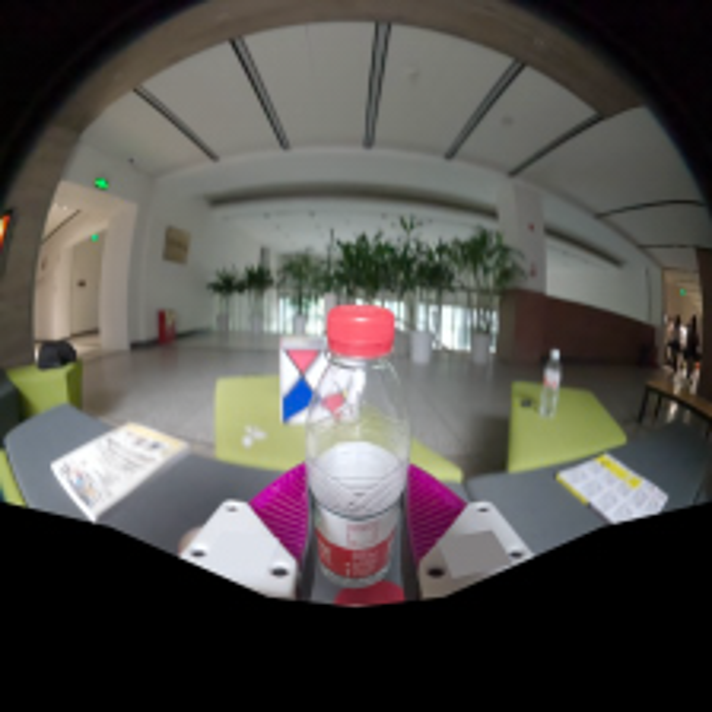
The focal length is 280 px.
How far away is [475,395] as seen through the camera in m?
2.338

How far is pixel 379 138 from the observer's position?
9.436 feet

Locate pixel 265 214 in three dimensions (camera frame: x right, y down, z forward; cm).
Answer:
(-214.9, -331.3, 571.8)

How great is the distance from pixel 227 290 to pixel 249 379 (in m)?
5.311

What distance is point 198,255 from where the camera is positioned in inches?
195.25

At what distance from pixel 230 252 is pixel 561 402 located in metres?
7.209

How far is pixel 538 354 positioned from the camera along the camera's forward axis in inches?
150.29

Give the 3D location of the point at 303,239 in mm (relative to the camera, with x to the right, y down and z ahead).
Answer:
(-1450, -3150, 7082)

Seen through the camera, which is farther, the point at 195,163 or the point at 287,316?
the point at 287,316

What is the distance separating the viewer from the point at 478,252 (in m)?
3.373

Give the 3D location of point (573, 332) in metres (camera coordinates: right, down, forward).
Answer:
(3.855, -0.405, 3.785)

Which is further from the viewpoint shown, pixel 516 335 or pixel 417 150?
pixel 516 335

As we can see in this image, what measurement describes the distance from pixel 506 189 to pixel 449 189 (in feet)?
3.586

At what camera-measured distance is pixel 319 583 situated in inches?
9.94

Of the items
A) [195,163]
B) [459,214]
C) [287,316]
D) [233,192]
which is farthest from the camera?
[287,316]

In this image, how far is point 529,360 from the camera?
3831 mm

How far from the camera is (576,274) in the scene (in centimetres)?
585.0

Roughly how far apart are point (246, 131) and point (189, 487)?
3990 mm

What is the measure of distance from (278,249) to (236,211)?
2.007 m

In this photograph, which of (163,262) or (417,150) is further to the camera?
(163,262)

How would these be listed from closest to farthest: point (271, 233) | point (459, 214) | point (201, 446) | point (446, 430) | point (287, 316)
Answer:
point (201, 446)
point (446, 430)
point (459, 214)
point (287, 316)
point (271, 233)

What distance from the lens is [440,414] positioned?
74.84 inches

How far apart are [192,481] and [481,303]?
14.375ft
